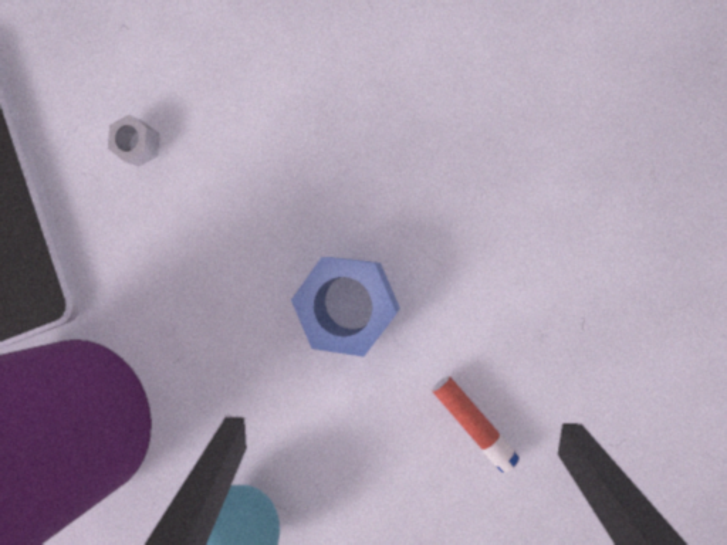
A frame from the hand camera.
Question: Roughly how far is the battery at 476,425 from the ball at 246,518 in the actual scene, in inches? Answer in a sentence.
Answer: The segment joining the battery at 476,425 and the ball at 246,518 has a length of 4.0 inches.

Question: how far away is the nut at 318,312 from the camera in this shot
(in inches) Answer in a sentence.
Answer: Measured from the camera, the nut at 318,312 is 7.1 inches away.

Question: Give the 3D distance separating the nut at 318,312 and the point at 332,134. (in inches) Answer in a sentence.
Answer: The nut at 318,312 and the point at 332,134 are 3.2 inches apart.

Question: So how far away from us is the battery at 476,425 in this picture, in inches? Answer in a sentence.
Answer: The battery at 476,425 appears at a camera distance of 6.9 inches.

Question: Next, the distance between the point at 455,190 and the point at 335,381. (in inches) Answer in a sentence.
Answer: In the real scene, the point at 455,190 and the point at 335,381 are separated by 4.0 inches, point to point.

